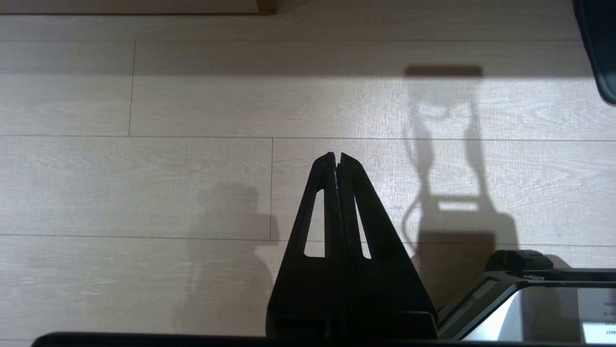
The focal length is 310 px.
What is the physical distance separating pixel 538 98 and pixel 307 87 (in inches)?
17.55

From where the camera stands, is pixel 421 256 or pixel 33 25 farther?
pixel 33 25

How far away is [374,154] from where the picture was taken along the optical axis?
1.978ft

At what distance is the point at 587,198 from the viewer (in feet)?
1.916

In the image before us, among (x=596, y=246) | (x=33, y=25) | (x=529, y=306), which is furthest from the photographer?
(x=33, y=25)

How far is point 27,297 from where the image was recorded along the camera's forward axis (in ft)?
1.971

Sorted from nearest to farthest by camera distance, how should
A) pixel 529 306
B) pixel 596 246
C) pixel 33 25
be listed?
1. pixel 529 306
2. pixel 596 246
3. pixel 33 25

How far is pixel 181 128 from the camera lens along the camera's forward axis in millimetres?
619

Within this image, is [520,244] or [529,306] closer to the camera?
[529,306]

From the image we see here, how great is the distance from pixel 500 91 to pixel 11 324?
1.045 meters

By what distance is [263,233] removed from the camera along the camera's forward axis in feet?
1.960

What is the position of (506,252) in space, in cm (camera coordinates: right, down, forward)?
(32.3, 12.7, 51.2)

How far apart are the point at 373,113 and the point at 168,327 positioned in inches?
22.34

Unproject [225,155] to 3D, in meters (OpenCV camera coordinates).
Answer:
(-0.165, -0.040, 0.612)

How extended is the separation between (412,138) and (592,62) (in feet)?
1.226

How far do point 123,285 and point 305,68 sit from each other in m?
0.553

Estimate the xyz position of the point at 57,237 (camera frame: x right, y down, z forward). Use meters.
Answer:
(-0.499, 0.122, 0.609)

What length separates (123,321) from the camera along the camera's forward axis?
0.593 m

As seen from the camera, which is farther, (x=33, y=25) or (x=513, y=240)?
(x=33, y=25)

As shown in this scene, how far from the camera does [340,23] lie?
0.622 meters

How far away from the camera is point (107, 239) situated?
0.607 metres

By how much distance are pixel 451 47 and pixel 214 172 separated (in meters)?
0.522

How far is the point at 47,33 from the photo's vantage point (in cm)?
64.1
